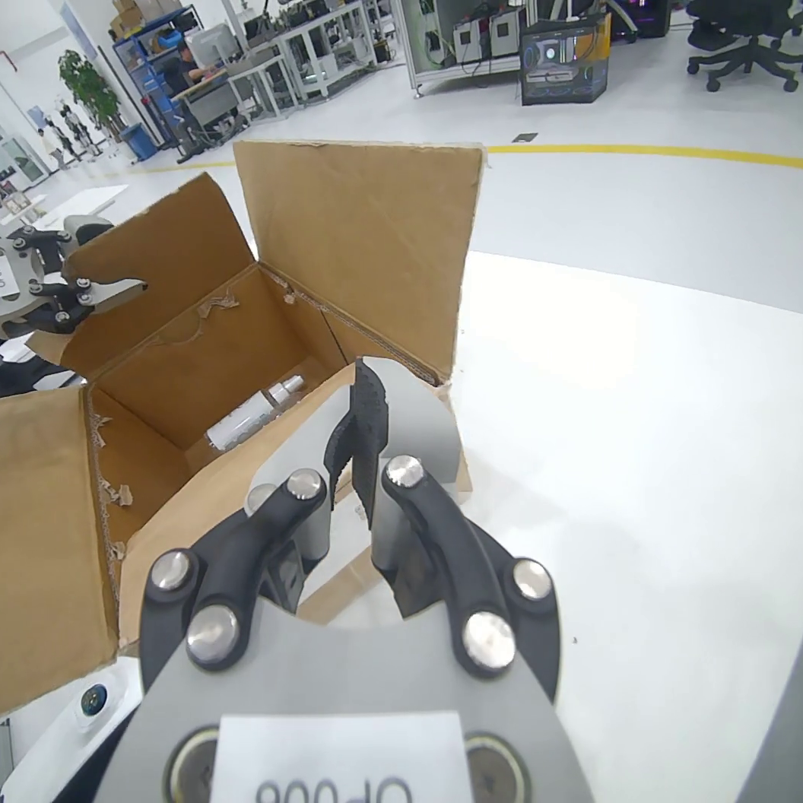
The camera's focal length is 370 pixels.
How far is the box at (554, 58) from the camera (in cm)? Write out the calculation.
Actual span ≈ 49.5 cm
Opposite edges: (521, 60), (608, 57)
Span in the image = sqrt((608 - 521)^2 + (60 - 57)^2) = 87 px
Distance from the camera = focal length * actual span / span in the image = 370 * 49.5 / 87 = 210.5 cm
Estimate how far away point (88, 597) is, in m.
0.205
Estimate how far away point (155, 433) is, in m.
0.430
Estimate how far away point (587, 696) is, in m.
0.224
